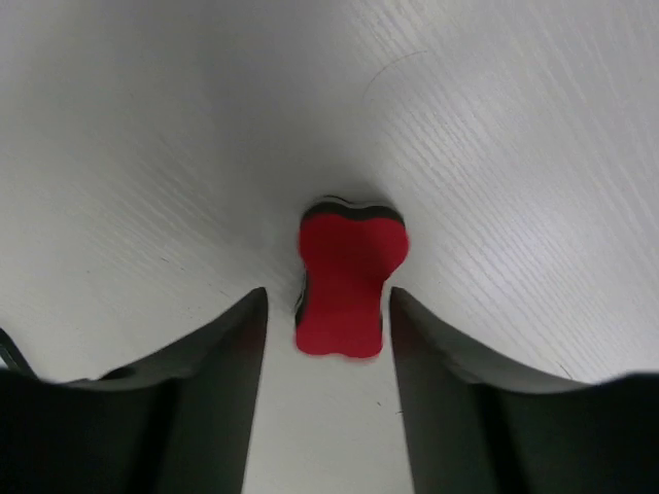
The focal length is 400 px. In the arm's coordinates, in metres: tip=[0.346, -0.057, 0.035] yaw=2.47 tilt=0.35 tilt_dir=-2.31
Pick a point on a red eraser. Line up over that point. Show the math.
Red eraser: at (353, 244)
Spot straight below the gripper: (326, 299)
Gap right in the picture: about 0.008 m
Gap up in the picture: about 0.030 m
Picture right, in the arm's axes = (cos(yaw), sin(yaw)) = (cos(2.47), sin(2.47)) = (-0.783, 0.622)
Picture up, in the arm's axes = (-sin(yaw), cos(yaw)) = (-0.622, -0.783)
Move = gap right * picture right + gap up * picture up = 0.008 * (-0.783, 0.622) + 0.030 * (-0.622, -0.783) = (-0.025, -0.019) m
Goal = tip + move = (0.346, -0.057) + (-0.025, -0.019) = (0.321, -0.076) m
Distance to move = sqrt((-0.025)^2 + (-0.019)^2) = 0.031 m
Lined up already (within 0.02 m)? 0.031 >= 0.02, so no
